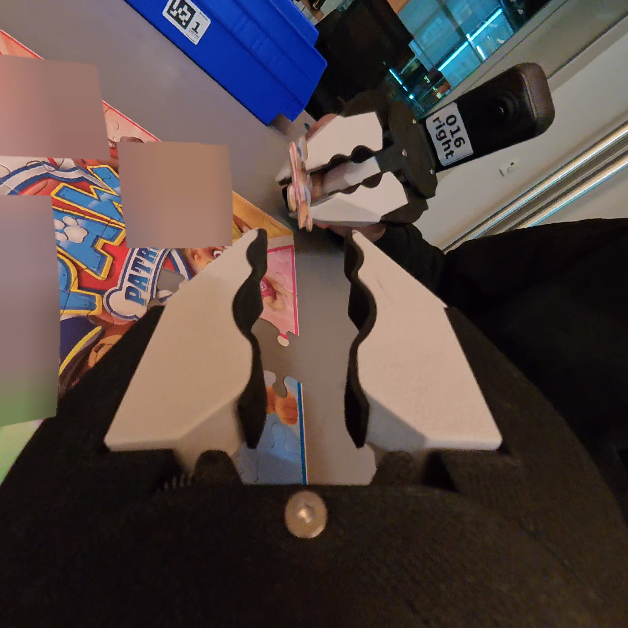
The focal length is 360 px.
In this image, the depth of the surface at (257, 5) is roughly 31.8cm.
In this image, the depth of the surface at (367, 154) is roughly 21.9cm.
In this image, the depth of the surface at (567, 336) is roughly 29.8cm.
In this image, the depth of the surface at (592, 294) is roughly 30.6cm.
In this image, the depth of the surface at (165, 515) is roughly 5.4cm.
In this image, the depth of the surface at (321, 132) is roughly 18.4cm.
